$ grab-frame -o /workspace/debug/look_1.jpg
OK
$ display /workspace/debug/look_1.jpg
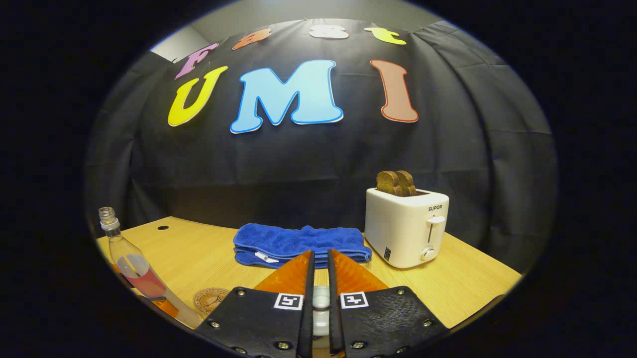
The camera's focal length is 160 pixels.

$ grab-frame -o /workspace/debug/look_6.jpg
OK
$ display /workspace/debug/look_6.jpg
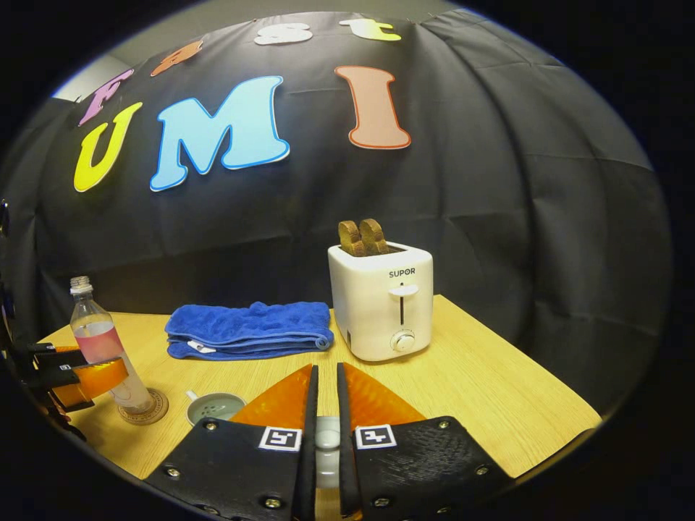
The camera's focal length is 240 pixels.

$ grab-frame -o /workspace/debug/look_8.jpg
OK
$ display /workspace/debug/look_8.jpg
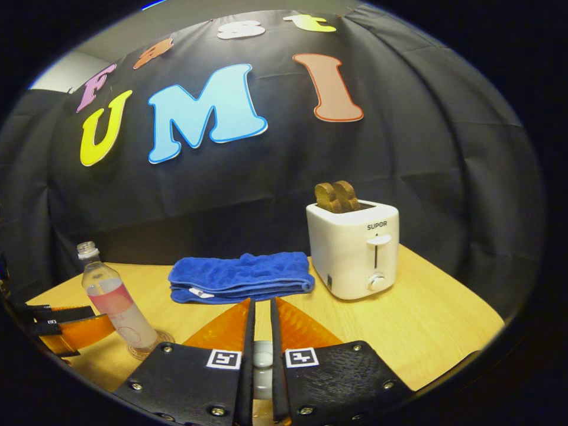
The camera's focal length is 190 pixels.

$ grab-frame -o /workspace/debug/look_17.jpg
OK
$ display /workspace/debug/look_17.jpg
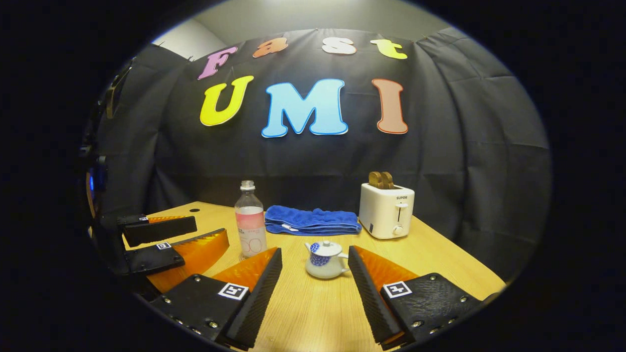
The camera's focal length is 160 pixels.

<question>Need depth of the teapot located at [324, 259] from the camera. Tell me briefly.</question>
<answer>25 centimeters.</answer>
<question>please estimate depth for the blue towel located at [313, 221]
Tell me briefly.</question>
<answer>It's 49 centimeters away.</answer>
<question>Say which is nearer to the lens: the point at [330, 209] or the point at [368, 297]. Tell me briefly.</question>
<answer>That's the point at [368, 297].</answer>
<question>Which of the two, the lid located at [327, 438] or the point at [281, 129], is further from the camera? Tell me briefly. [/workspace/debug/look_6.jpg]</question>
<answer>The point at [281, 129] is the more distant one.</answer>
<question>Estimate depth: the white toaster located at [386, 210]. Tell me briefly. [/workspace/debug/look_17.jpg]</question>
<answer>About 39 centimeters from the camera.</answer>
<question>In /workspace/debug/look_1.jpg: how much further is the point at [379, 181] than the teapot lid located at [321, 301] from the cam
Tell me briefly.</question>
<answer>My estimate is 31 centimeters.</answer>
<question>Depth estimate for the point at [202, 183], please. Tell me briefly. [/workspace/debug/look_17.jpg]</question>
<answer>Around 67 centimeters.</answer>
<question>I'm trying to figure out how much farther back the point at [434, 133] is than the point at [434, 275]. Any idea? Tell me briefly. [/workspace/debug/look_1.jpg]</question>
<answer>The point at [434, 133] sits 25 centimeters further back.</answer>
